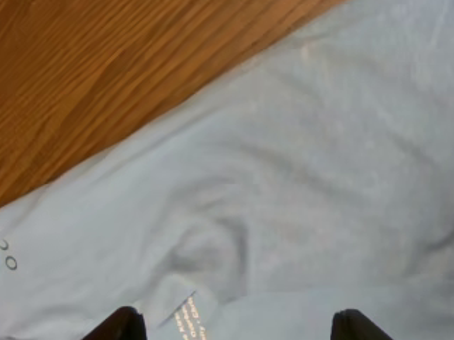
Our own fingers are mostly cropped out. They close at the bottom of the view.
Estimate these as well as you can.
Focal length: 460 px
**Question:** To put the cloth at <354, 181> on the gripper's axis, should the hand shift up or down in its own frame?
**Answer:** Down.

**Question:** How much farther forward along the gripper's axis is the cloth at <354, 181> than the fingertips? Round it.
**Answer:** About 0.17 m.

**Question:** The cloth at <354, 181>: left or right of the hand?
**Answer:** Right.

